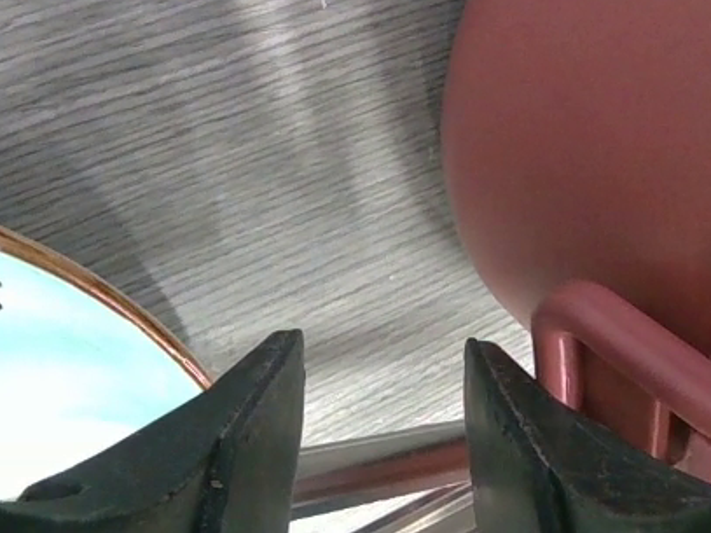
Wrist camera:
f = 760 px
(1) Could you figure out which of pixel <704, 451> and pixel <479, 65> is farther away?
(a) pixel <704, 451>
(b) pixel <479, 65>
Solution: b
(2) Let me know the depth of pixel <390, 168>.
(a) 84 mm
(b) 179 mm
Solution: b
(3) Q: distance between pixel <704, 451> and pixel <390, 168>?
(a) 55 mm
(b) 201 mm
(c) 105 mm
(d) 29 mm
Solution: c
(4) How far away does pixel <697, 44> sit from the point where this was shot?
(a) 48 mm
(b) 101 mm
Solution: b
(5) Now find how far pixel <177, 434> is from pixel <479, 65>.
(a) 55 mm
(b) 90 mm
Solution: b
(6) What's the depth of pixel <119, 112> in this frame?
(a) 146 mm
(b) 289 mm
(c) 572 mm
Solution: a
